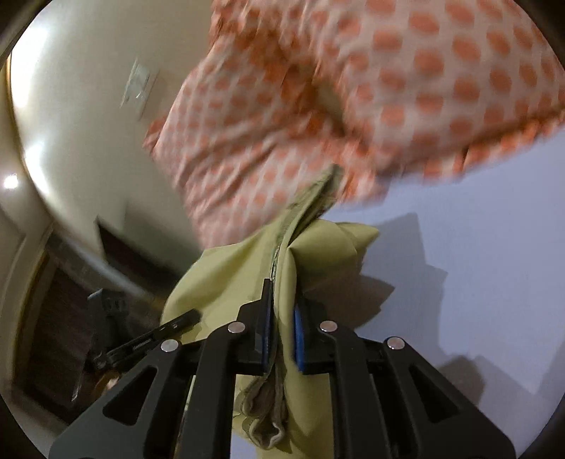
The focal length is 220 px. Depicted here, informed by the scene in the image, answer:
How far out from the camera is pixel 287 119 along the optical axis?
1.129 ft

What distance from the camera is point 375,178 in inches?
9.51

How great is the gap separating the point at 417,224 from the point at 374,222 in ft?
0.176

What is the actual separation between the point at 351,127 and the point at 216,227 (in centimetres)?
31.6

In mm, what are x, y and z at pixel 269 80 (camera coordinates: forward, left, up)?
(302, 21, 250)

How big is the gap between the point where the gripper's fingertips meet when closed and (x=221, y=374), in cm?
8.0

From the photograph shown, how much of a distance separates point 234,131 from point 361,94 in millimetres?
239

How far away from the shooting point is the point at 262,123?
0.345 m

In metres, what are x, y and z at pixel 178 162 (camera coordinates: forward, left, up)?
(0.445, 0.237, 0.155)

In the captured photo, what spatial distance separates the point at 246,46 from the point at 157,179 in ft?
1.882

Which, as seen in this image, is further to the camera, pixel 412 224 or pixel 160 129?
pixel 160 129

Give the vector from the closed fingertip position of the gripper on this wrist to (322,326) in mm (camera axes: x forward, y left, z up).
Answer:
(-52, -15, 0)

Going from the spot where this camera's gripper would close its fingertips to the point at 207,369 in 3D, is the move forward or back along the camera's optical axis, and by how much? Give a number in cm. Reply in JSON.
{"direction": "back", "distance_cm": 7.6}

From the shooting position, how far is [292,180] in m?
0.322

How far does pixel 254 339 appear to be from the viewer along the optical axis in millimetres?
74

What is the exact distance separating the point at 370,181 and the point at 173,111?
40.5 centimetres

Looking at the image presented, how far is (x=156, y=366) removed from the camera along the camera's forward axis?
0.052 m

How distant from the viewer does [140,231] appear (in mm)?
1045

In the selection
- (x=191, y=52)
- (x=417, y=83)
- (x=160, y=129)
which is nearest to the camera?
(x=417, y=83)

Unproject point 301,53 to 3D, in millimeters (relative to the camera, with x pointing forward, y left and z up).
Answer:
(248, -29, 266)

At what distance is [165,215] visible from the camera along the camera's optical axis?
0.841 metres

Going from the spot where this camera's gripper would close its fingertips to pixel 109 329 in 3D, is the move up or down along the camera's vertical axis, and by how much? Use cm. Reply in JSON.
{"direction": "down", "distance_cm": 8.7}

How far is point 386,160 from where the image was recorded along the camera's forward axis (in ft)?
0.717

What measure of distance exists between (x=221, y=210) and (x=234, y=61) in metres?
0.284

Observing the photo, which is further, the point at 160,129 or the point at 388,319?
the point at 160,129

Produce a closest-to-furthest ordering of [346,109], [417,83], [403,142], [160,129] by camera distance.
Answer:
[417,83], [403,142], [346,109], [160,129]

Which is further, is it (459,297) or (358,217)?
(358,217)
